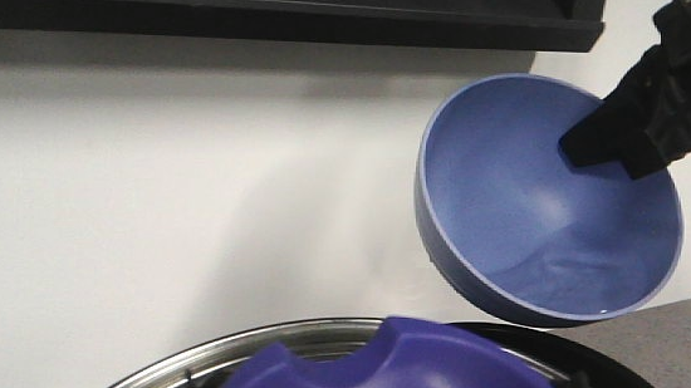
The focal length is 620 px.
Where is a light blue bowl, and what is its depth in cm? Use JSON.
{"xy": [548, 242], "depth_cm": 36.8}
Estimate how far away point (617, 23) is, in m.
0.581
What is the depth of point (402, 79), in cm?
50.1
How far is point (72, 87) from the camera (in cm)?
39.8
